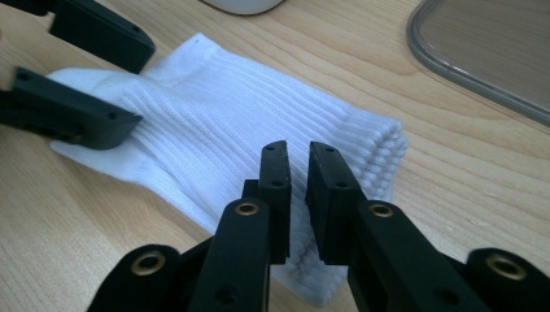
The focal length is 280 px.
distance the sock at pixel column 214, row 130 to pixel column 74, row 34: 8 cm
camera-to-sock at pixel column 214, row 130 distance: 13 cm
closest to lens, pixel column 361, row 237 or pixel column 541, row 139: pixel column 361, row 237
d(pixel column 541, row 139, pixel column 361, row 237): 14 cm
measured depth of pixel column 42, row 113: 10 cm
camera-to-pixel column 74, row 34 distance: 13 cm
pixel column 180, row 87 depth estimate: 15 cm
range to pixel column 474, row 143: 14 cm
